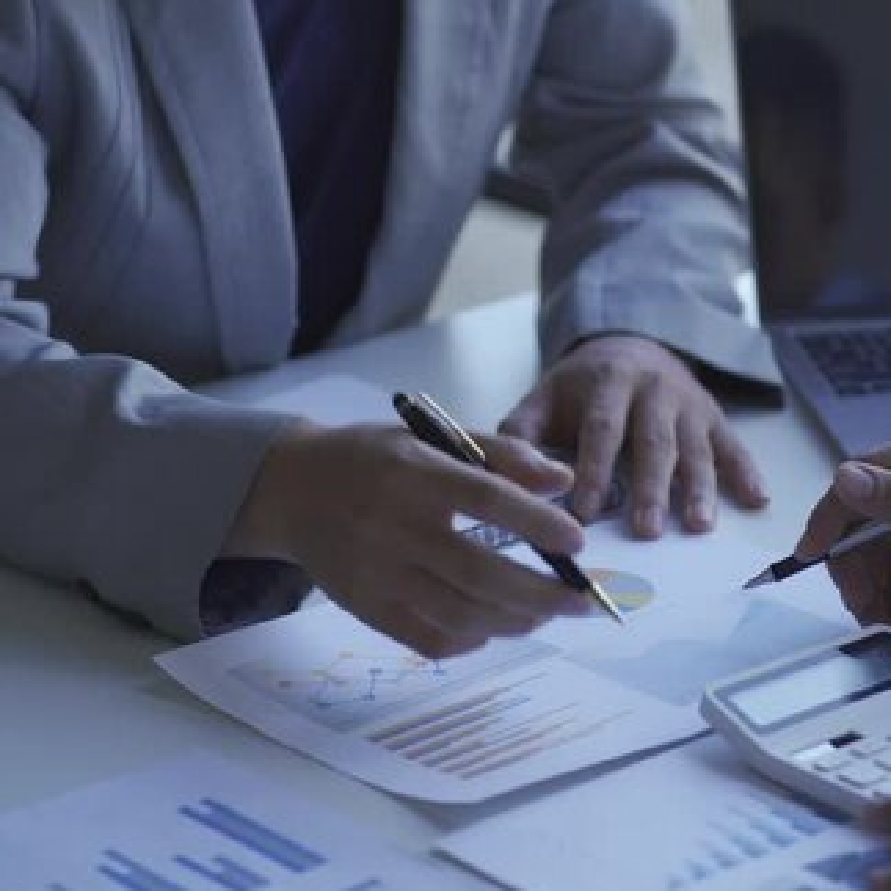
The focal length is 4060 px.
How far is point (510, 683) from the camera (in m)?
1.79
